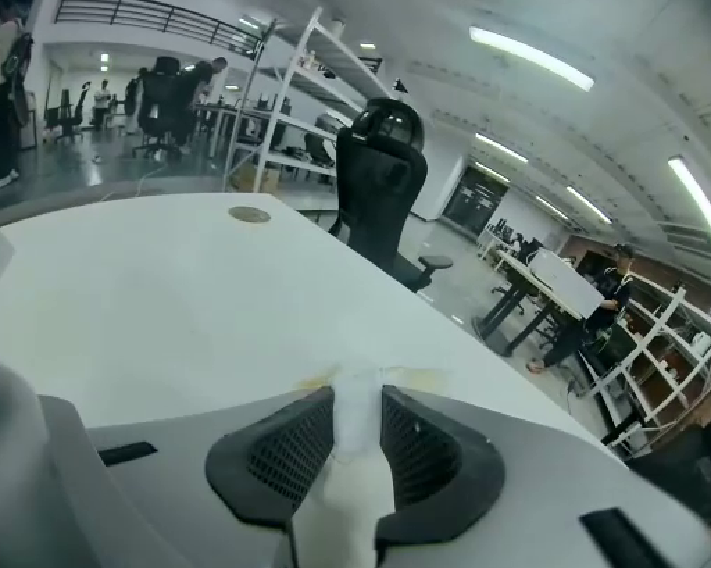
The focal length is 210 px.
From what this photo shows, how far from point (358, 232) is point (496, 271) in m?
5.220

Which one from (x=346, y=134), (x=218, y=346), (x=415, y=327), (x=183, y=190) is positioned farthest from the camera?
(x=183, y=190)

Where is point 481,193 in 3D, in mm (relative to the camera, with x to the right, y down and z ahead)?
(3653, -2644, 5333)

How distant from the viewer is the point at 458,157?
16.584 ft

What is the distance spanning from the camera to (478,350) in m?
0.209

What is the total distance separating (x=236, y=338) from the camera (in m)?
0.119

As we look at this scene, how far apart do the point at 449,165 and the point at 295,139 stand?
4.526 meters

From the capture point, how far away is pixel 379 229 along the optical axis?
30.04 inches

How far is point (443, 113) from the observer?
4.109 m

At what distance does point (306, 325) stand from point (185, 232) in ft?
0.545

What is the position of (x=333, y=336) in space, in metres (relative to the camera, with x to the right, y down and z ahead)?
(-0.016, 0.040, 0.154)

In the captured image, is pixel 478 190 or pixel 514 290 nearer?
pixel 514 290

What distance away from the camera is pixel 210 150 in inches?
98.51

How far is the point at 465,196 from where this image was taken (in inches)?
221.55

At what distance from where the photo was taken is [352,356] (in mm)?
145

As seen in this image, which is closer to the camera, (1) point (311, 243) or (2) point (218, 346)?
(2) point (218, 346)

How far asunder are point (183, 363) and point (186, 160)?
3.134 meters
